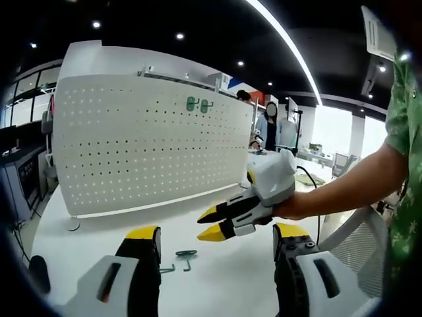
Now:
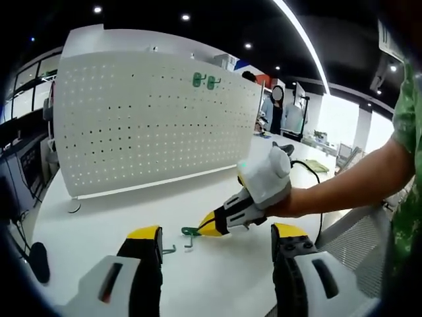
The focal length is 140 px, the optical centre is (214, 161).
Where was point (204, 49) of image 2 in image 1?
[198, 68]
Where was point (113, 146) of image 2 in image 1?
[111, 169]
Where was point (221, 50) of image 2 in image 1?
[215, 69]
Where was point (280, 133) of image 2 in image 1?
[275, 150]
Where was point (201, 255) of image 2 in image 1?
[200, 274]
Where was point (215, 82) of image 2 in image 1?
[209, 105]
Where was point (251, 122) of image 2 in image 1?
[245, 142]
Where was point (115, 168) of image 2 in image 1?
[114, 190]
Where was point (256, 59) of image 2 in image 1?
[249, 76]
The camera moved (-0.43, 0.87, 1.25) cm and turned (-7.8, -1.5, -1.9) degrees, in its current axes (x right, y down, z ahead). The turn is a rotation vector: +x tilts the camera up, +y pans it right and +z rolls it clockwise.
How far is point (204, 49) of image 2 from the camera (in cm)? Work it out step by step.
Match in image 1: (198, 68)
Lens distortion: too large to triangulate
Estimated depth ≈ 244.1 cm
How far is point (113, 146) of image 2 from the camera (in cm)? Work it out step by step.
Match in image 1: (111, 169)
Lens distortion: too large to triangulate
Estimated depth ≈ 27.8 cm
